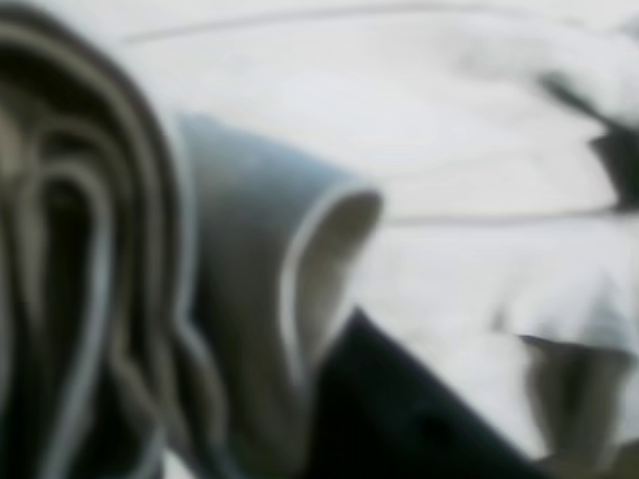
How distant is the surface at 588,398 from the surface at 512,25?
14.5 cm
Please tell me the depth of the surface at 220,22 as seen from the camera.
17.5 cm
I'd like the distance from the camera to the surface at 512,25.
23.8 cm
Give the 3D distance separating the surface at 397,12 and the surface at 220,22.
5.9 cm
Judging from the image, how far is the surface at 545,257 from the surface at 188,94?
15.5 cm
